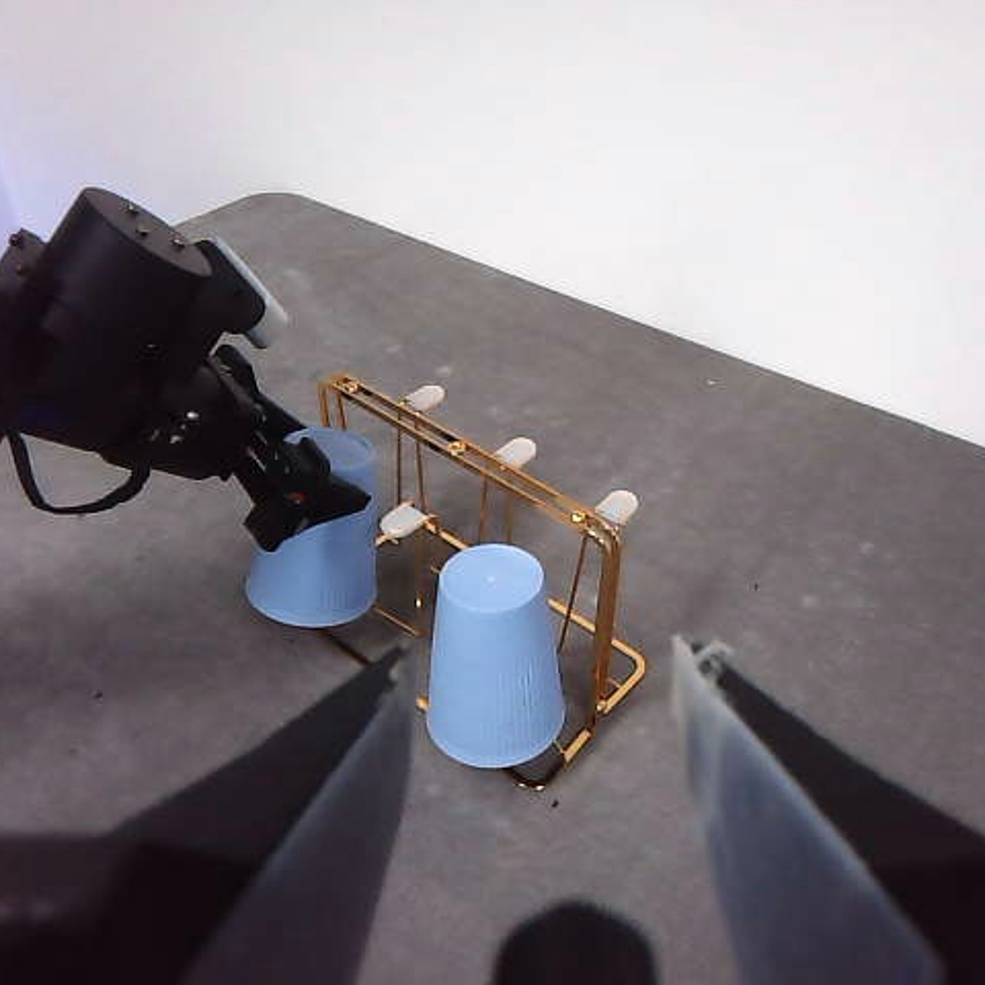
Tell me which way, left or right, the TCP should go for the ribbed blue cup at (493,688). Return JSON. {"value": "left"}
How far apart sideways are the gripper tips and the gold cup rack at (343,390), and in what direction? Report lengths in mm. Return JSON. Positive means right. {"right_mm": -126}
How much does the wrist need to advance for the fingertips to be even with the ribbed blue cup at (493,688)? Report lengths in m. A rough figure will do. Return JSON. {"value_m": 0.30}
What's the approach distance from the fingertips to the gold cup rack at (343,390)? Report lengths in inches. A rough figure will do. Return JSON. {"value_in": 16}
